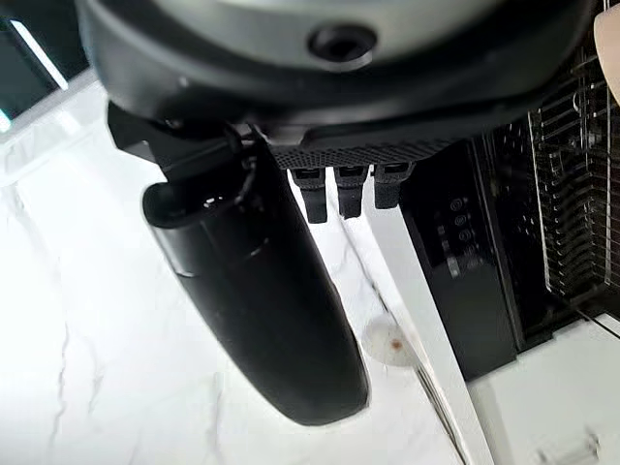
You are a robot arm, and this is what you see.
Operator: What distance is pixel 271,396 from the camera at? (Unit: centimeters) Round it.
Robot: 8 cm
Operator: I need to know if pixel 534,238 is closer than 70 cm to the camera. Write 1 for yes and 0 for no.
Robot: 1
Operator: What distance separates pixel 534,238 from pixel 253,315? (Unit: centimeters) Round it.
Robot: 52 cm
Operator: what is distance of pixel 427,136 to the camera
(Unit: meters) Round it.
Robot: 0.06 m
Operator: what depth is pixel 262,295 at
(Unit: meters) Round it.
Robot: 0.06 m
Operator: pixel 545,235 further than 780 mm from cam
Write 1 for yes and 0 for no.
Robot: 0
